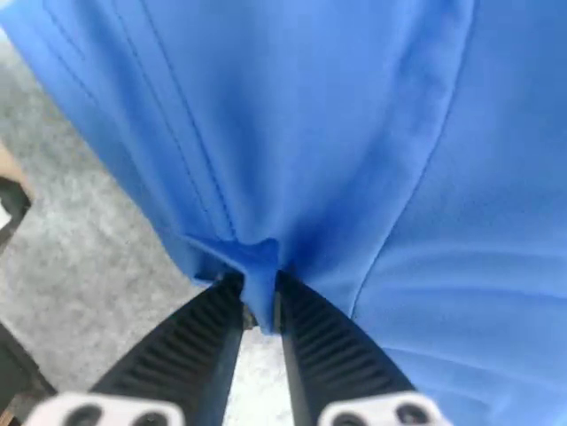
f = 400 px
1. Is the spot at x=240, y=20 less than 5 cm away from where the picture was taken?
no
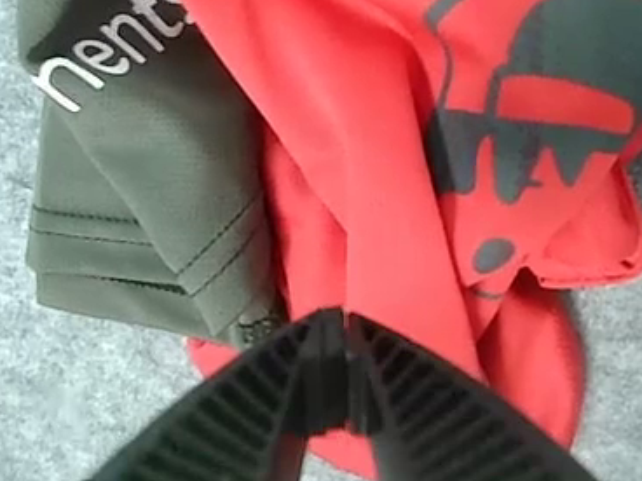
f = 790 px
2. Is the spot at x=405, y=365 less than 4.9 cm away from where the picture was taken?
no
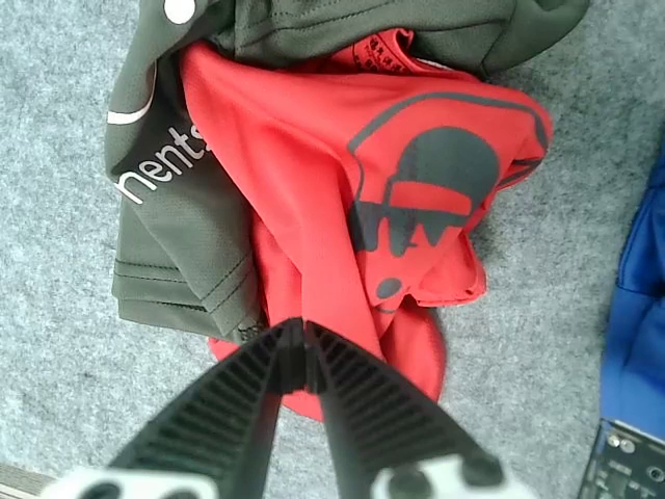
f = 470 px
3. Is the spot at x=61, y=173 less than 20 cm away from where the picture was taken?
no
